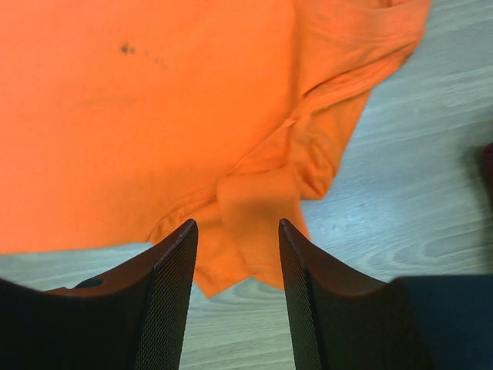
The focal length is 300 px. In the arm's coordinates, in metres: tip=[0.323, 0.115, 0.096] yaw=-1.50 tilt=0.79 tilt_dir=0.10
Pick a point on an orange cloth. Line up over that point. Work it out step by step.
Orange cloth: at (152, 115)
Spot straight below the gripper: (241, 211)
Error right in the image ~ -0.067 m
Error up in the image ~ 0.067 m
Image right, in the arm's axes = (cos(yaw), sin(yaw)) = (cos(-1.50), sin(-1.50)) = (0.071, -0.997)
Image up, in the arm's axes = (-sin(yaw), cos(yaw)) = (0.997, 0.071)
Move = error right * image right + error up * image up = -0.067 * (0.071, -0.997) + 0.067 * (0.997, 0.071) = (0.062, 0.072) m
Target = tip + move = (0.323, 0.115) + (0.062, 0.072) = (0.385, 0.187) m
Length of the move = sqrt(0.062**2 + 0.072**2) = 0.095 m
Lined up already (within 0.02 m)? 0.095 >= 0.02, so no
